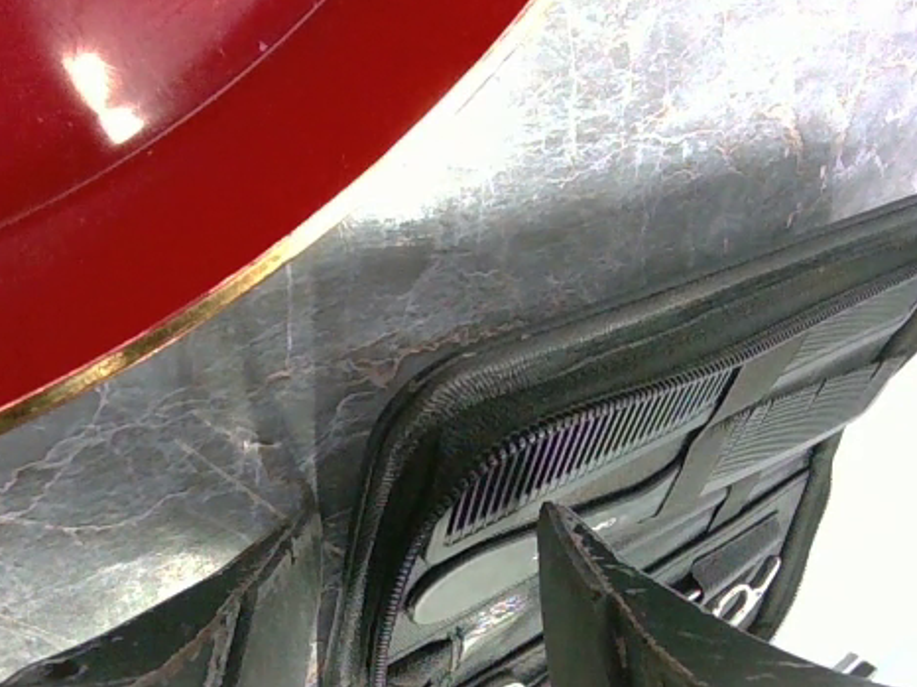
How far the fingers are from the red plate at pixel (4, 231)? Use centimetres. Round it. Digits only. 9
